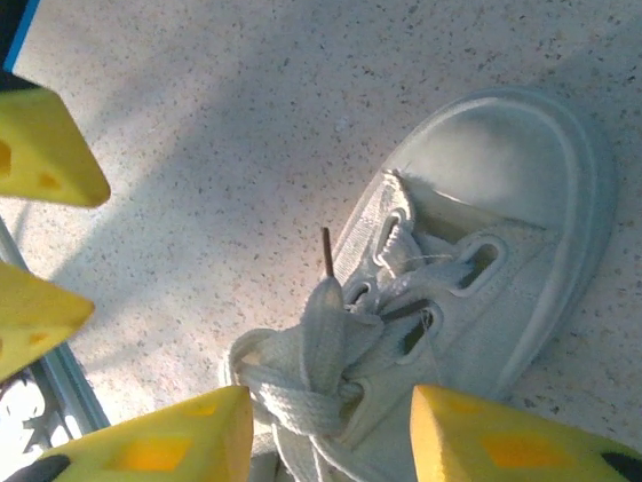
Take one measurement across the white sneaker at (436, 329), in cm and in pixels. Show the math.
Real span ≈ 8.7 cm
Endpoints: (335, 251), (509, 385)
Span in the image = √((509 - 335)² + (385 - 251)²) = 220 px
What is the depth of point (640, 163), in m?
0.175
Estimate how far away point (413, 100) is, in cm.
23.2
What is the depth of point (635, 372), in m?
0.168
